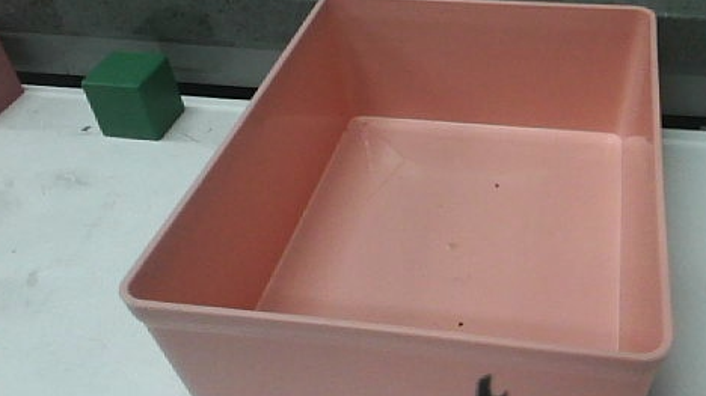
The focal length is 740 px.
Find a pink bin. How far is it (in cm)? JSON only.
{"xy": [424, 216], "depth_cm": 51.3}
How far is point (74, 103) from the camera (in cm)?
63.8
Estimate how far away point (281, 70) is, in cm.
46.8
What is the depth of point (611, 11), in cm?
51.3
